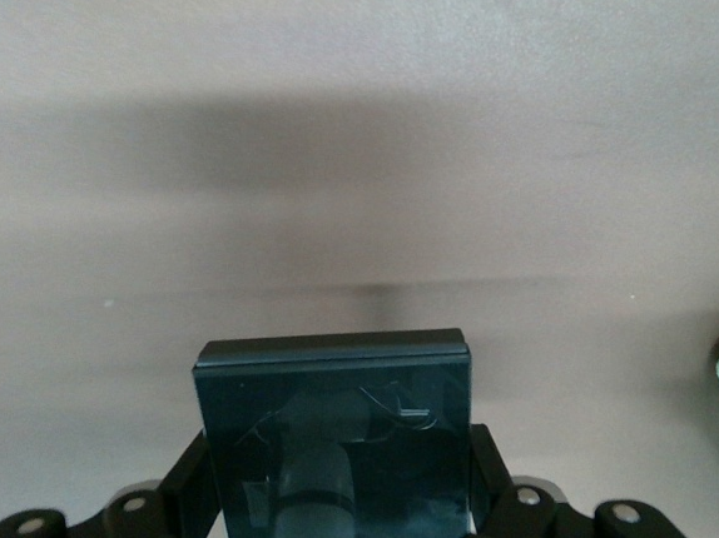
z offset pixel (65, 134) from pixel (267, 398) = 1.7in
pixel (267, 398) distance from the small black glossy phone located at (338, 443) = 0.9in
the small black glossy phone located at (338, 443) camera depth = 5.1in
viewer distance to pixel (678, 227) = 6.7in
